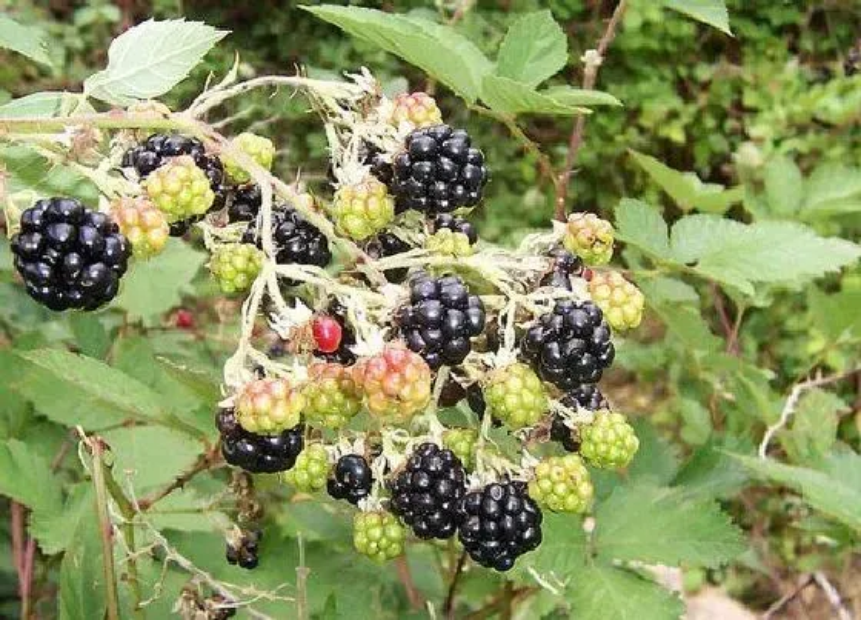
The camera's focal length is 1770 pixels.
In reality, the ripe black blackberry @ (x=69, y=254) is 21 millimetres wide.
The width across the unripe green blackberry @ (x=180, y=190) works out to 13 millimetres.
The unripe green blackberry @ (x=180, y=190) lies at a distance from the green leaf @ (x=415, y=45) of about 76 millimetres.
